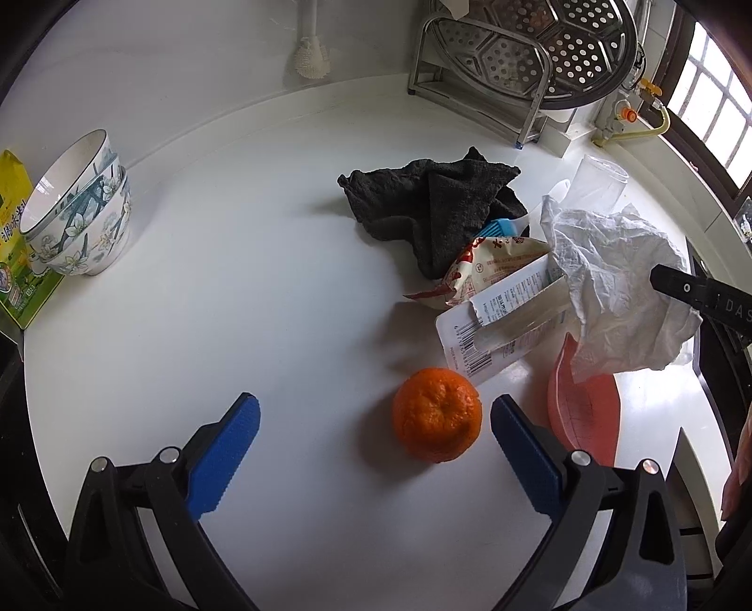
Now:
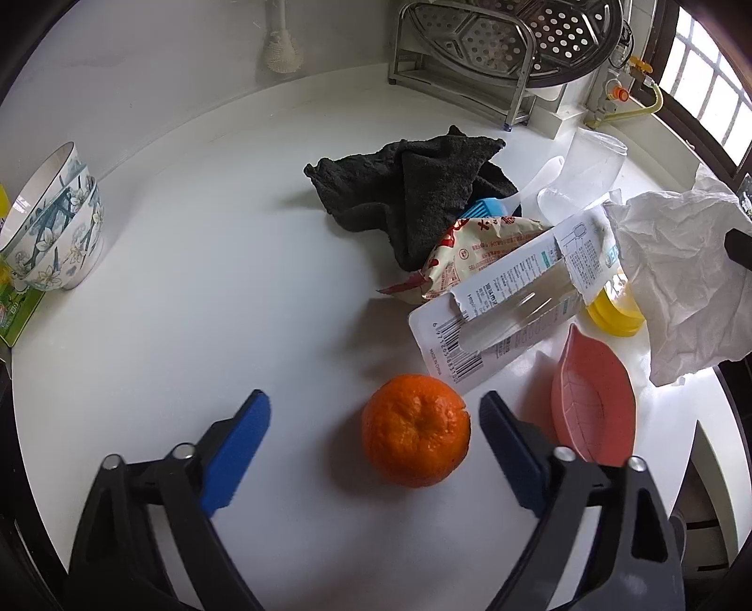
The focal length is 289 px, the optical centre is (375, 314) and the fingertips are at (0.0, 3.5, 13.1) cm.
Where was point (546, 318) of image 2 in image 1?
[546, 326]
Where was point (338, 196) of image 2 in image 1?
[368, 206]
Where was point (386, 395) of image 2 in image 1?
[417, 383]
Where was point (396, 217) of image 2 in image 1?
[422, 231]
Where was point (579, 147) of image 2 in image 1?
[584, 172]
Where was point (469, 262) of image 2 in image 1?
[483, 274]
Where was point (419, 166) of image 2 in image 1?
[444, 187]
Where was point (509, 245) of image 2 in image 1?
[518, 261]
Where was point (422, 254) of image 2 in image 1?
[444, 266]
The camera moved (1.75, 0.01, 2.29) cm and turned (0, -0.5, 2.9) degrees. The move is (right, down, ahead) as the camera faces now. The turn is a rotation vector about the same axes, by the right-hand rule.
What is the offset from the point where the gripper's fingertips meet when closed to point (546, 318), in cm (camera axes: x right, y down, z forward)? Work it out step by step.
Same point in image 1: (546, 326)
Lens distortion: too large to triangulate
Depth by eye ≈ 13.7 cm
Right of the camera ≈ 9.3 cm
Down from the camera ≈ 0.2 cm
From the fingertips = (right, down, depth) − fingertips = (9.3, 0.2, 13.7) − (0.0, 3.5, 13.1) = (9.3, -3.3, 0.6) cm
Between the fingers? no
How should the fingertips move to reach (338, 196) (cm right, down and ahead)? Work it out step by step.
Same point in image 1: (368, 206)
Lens distortion: small
Corrected for the turn = (368, 206) rotated by (0, 0.5, -2.9) degrees = (365, 206)
Disparity in x = 365 − 338 = 27 px
Pixels from centre = 365 − 375 = -10 px
Depth = (focal length × move right − pixels from centre × move ahead) / disparity = (289 × 1.75 − (-10) × 2.29) / 27 = (505.75 − (-22.9)) / 27 = 528.65 / 27 = 19.6 cm
Right of the camera ≈ -2.7 cm
Down from the camera ≈ -8.6 cm
From the fingertips = (right, down, depth) − fingertips = (-2.7, -8.6, 19.6) − (0.0, 3.5, 13.1) = (-2.7, -12.1, 6.5) cm
Between the fingers? no
